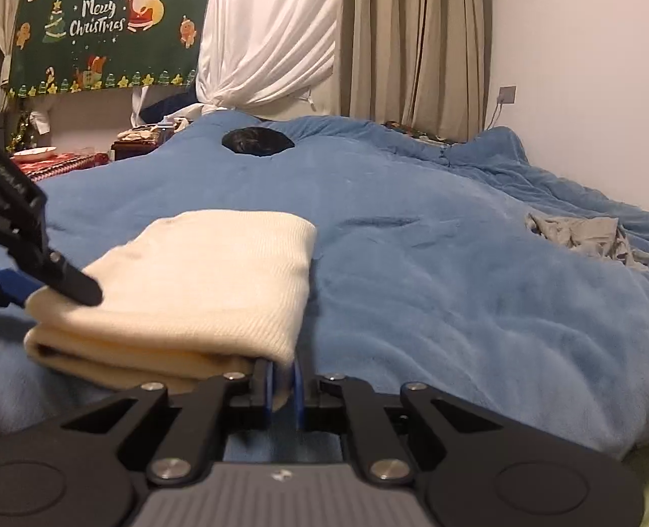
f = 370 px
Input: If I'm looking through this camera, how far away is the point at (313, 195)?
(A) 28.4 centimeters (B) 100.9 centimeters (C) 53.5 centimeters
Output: (C)
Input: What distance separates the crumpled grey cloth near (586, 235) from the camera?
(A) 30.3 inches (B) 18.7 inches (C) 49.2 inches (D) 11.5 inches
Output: (B)
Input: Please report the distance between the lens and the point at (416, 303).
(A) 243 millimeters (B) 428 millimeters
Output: (A)
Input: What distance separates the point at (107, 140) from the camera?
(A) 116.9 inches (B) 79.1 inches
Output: (B)
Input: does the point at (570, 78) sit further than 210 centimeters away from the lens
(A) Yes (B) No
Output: (B)
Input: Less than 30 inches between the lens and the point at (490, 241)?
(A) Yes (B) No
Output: (A)
